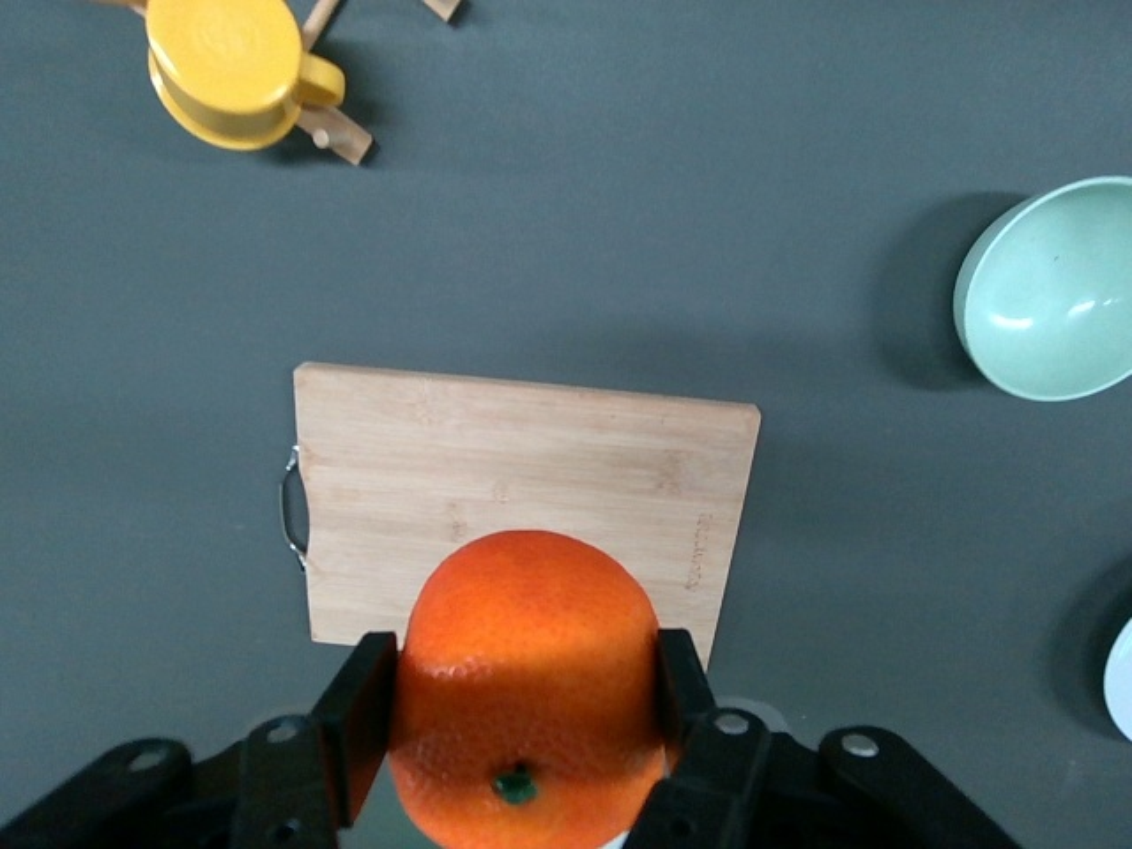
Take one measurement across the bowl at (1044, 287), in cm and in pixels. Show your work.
Real span ≈ 12.9 cm
Opposite edges: (1042, 195), (1042, 400)
Span in the image = 400 − 195 = 205 px
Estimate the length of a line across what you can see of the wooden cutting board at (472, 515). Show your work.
Real span ≈ 32.4 cm
Opposite edges: (307, 501), (734, 539)
Span in the image = √((734 − 307)² + (539 − 501)²) = 429 px
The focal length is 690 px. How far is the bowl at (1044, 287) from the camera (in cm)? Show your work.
Depth = focal length × real span ÷ span in the image = 690 × 12.9 ÷ 205 = 43.4 cm
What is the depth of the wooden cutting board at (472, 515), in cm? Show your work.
Depth = focal length × real span ÷ span in the image = 690 × 32.4 ÷ 429 = 52.1 cm
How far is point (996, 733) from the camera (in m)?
0.61
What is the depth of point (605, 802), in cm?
13.7
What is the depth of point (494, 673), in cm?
13.6
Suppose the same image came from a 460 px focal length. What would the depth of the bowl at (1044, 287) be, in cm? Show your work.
Depth = focal length × real span ÷ span in the image = 460 × 12.9 ÷ 205 = 28.9 cm
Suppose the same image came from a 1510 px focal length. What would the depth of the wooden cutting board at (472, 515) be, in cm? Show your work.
Depth = focal length × real span ÷ span in the image = 1510 × 32.4 ÷ 429 = 114.0 cm
